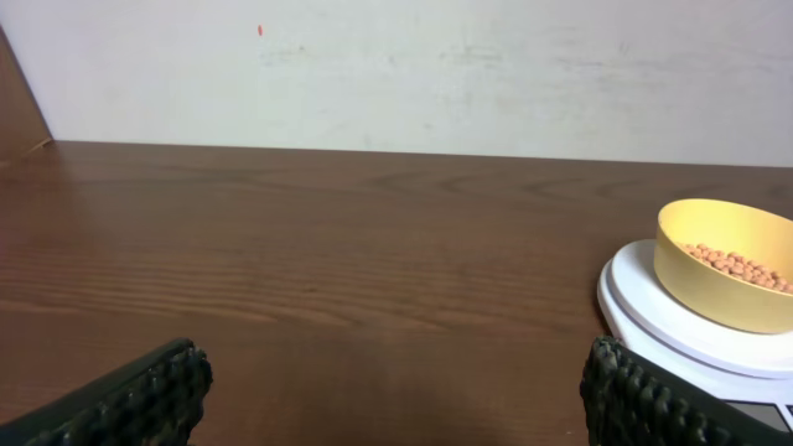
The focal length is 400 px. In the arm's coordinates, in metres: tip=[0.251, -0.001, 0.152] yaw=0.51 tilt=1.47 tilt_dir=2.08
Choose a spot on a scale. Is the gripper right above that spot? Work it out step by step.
Scale: at (734, 361)
Where the gripper would land: below the picture
Offset right in the picture ≈ 0.220 m
Offset up in the picture ≈ 0.109 m
Picture right, in the arm's axes = (cos(yaw), sin(yaw)) = (cos(0.51), sin(0.51)) = (0.873, 0.488)
Picture up, in the arm's axes = (-sin(yaw), cos(yaw)) = (-0.488, 0.873)
Move = offset right × picture right + offset up × picture up = 0.220 × (0.873, 0.488) + 0.109 × (-0.488, 0.873) = (0.139, 0.203) m
New position = tip + move = (0.251, -0.001) + (0.139, 0.203) = (0.390, 0.202) m
Distance to move = √(0.139² + 0.203²) = 0.246 m
Lined up (within 0.02 m)? 0.246 ≥ 0.02, so no
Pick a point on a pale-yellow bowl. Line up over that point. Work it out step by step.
Pale-yellow bowl: at (725, 224)
Where the gripper would land: below the picture
Offset right in the picture ≈ 0.271 m
Offset up in the picture ≈ 0.215 m
Picture right, in the arm's axes = (cos(yaw), sin(yaw)) = (cos(0.51), sin(0.51)) = (0.873, 0.488)
Picture up, in the arm's axes = (-sin(yaw), cos(yaw)) = (-0.488, 0.873)
Move = offset right × picture right + offset up × picture up = 0.271 × (0.873, 0.488) + 0.215 × (-0.488, 0.873) = (0.132, 0.320) m
New position = tip + move = (0.251, -0.001) + (0.132, 0.320) = (0.383, 0.319) m
Distance to move = √(0.132² + 0.320²) = 0.346 m
Lined up before moving (within 0.02 m)? 0.346 ≥ 0.02, so no
